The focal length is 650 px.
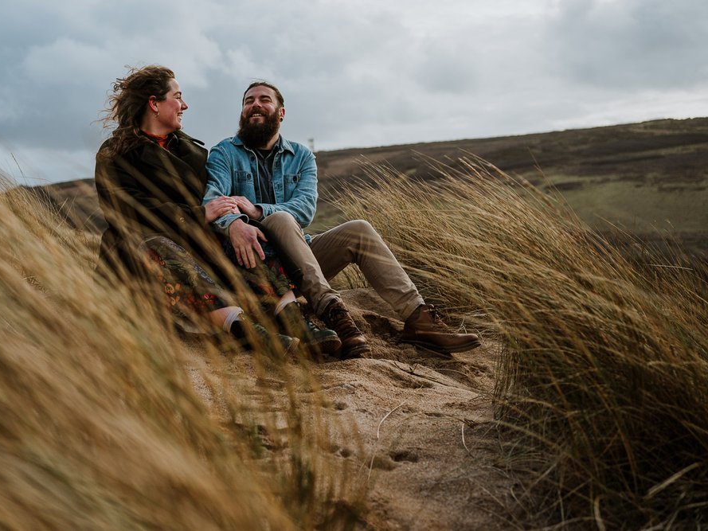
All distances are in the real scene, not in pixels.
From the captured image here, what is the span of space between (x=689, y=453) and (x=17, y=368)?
4.56 feet

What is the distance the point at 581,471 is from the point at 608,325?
388 millimetres

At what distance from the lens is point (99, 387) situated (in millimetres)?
1116

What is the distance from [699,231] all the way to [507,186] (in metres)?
6.19

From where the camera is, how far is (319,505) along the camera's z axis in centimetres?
135

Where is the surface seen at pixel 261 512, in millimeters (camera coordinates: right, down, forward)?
(-157, 420, 1108)

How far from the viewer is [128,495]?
0.96 metres

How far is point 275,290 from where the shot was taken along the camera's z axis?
2.94m

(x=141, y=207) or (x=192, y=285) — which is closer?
(x=141, y=207)

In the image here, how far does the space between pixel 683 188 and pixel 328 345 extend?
10150 millimetres

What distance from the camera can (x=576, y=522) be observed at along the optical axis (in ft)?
4.80

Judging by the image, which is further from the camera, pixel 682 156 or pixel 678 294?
pixel 682 156

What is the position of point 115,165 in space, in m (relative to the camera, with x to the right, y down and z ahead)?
(-1.11, -0.46, 3.04)

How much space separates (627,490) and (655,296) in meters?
0.68

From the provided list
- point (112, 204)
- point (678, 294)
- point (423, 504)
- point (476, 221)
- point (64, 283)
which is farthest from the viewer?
point (476, 221)

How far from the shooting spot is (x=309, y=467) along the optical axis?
135 cm

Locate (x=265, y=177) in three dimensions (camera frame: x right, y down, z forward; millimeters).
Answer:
(-467, -463, 3446)

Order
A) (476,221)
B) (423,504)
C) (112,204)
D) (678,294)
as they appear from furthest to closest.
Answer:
(476,221) → (112,204) → (678,294) → (423,504)

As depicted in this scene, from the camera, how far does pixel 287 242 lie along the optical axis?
118 inches

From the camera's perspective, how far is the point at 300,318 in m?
2.23

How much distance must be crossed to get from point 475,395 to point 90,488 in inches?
68.0

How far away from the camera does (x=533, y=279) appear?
1939 millimetres

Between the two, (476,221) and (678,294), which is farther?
(476,221)
